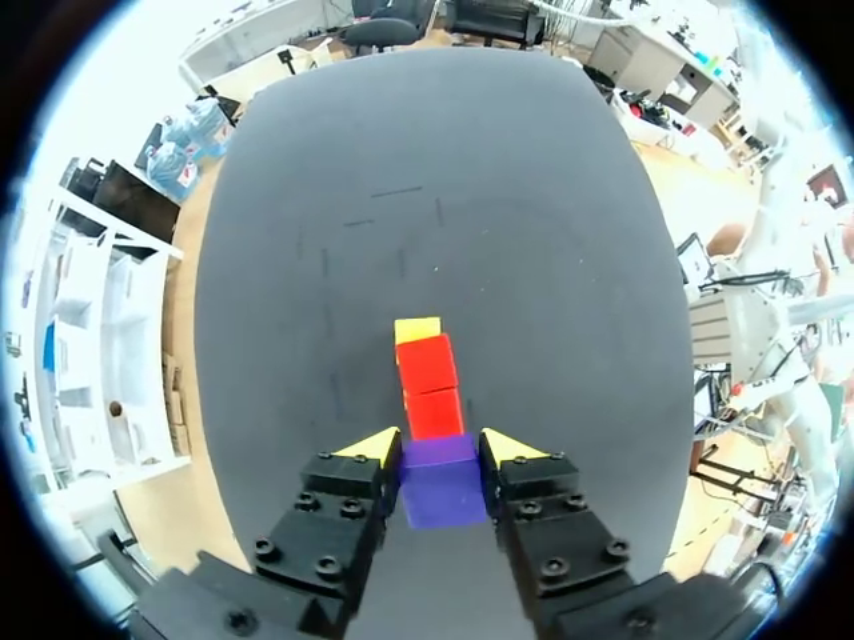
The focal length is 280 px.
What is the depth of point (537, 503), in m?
0.057
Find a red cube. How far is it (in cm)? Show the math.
Pixel: (434, 412)
Edge pixels: (409, 418), (460, 411)
Size in the image = sqrt((460 - 409)^2 + (418 - 411)^2) = 51 px
Real size: about 2.9 cm
Depth = focal length * real size / size in the image = 280 * 2.9 / 51 = 15.9 cm
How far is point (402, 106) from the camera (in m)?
0.315
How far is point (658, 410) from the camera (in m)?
0.268
